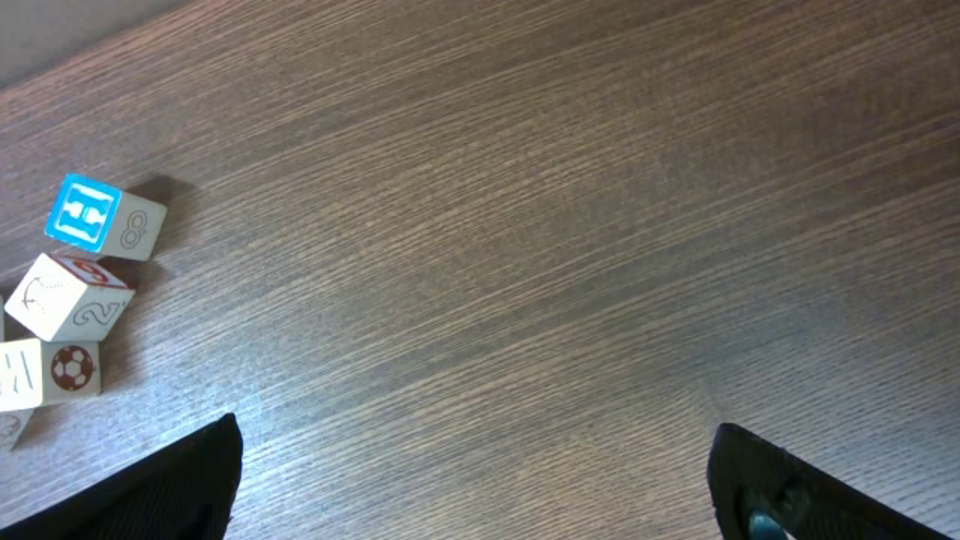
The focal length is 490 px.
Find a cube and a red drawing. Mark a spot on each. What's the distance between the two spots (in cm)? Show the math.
Cube: pixel (105, 219), depth ≈ 21.6 cm
Red drawing: pixel (71, 366), depth ≈ 22.3 cm
Difference in the image plane ≈ 7.1 cm
Depth difference = 22.3 − 21.6 = 0.7 cm
Total distance = √(difference in the image plane² + depth difference²) = √(7.1² + 0.7²) = 7.1 cm
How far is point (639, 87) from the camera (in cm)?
23.4
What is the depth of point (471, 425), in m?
0.221
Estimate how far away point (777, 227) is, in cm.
22.0
